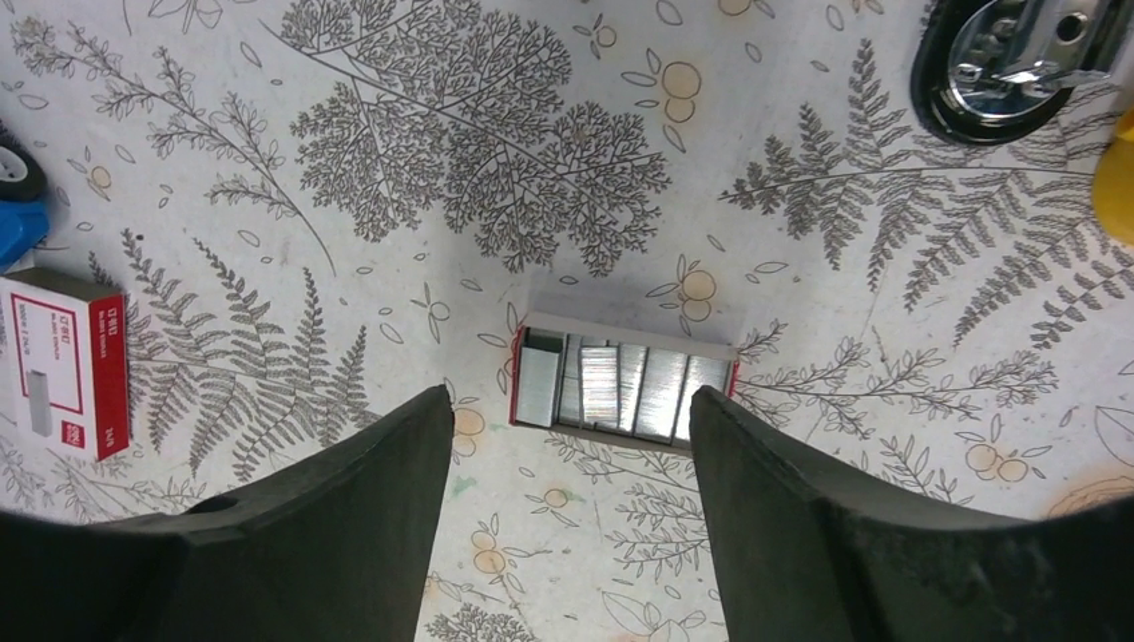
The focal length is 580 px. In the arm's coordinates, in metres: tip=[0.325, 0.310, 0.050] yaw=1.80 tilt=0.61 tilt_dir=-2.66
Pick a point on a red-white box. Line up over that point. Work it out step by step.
Red-white box: pixel (64, 313)
Spot straight below the gripper: (594, 347)
Gap right in the picture ≈ -0.189 m
Gap up in the picture ≈ 0.009 m
Picture right, in the arm's axes = (cos(yaw), sin(yaw)) = (cos(1.80), sin(1.80)) = (-0.227, 0.974)
Picture up, in the arm's axes = (-sin(yaw), cos(yaw)) = (-0.974, -0.227)
Move = gap right * picture right + gap up * picture up = -0.189 * (-0.227, 0.974) + 0.009 * (-0.974, -0.227) = (0.034, -0.186) m
Goal = tip + move = (0.325, 0.310) + (0.034, -0.186) = (0.359, 0.124) m
Distance to move = sqrt(0.034^2 + (-0.186)^2) = 0.189 m
Lined up already (within 0.02 m)? 0.189 >= 0.02, so no
